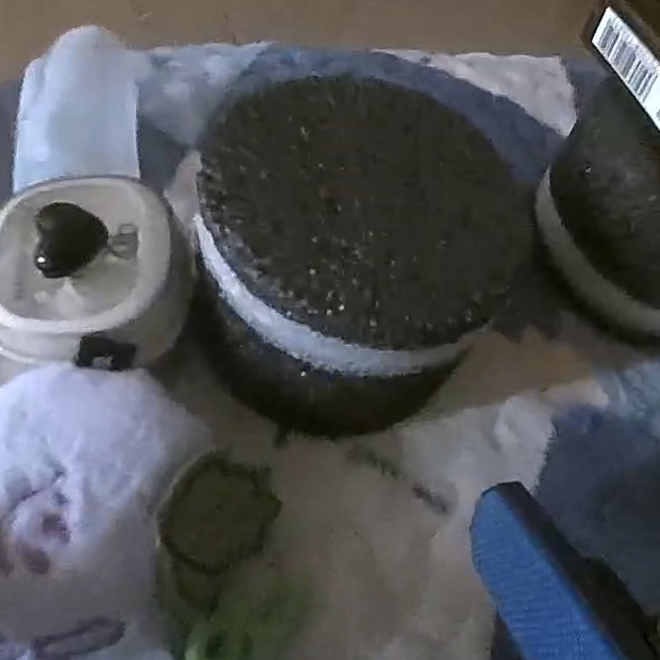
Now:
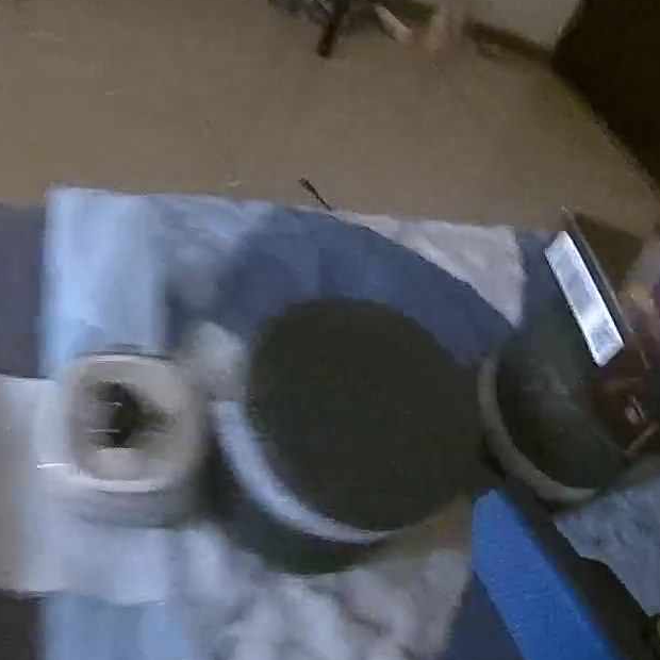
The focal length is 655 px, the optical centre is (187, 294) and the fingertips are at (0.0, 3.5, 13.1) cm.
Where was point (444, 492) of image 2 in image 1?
[501, 311]
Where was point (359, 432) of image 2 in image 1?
[368, 220]
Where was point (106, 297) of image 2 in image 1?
[63, 127]
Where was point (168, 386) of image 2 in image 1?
[124, 202]
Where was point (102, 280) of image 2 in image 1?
[58, 110]
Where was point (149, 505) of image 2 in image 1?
[111, 345]
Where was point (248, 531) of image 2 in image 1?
[254, 381]
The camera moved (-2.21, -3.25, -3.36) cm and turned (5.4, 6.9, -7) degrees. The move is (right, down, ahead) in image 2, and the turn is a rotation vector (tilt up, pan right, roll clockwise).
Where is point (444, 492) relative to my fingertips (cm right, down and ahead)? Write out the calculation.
Match in image 1: (501, 311)
Lens distortion: too large to triangulate
Estimated depth: about 14.8 cm
Right of the camera: about 6.4 cm
Down from the camera: about 4.9 cm
Offset = (right, down, depth) - fingertips = (6.4, 4.9, 14.8) - (0.0, 3.5, 13.1) = (6.4, 1.4, 1.7) cm
Would the fingertips close on that exact spot? no
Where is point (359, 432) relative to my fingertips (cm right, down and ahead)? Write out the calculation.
Match in image 1: (368, 220)
Lens distortion: small
Without the rotation = (368, 220) rotated by (-5.4, -6.9, 7) degrees = (289, 300)
Parallax in y = 300 - 432 = -132 px
Pixels from centre = 300 - 294 = 6 px
Depth = (focal length * move down - pixels from centre * move ahead) / parallax = (655 * (-3.25) - 6 * (-3.36)) / (-132) = (-2128.75 - (-20.16)) / (-132) = -2108.59 / (-132) = 16.0 cm
Right of the camera: about 4.4 cm
Down from the camera: about 3.5 cm
Offset = (right, down, depth) - fingertips = (4.4, 3.5, 16.0) - (0.0, 3.5, 13.1) = (4.4, 0.0, 2.9) cm
Would the fingertips close on that exact spot? no
